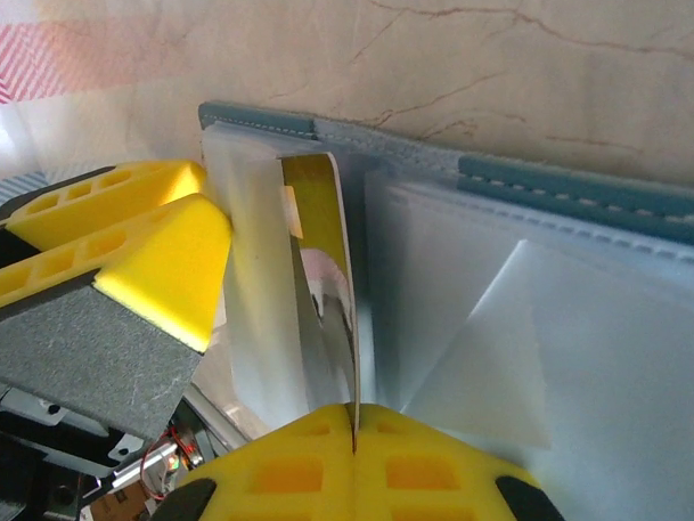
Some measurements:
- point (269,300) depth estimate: 12.4 centimetres
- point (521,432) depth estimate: 7.2 centimetres
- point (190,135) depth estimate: 15.6 centimetres
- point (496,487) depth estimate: 6.0 centimetres
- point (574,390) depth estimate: 6.3 centimetres
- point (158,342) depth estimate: 11.4 centimetres
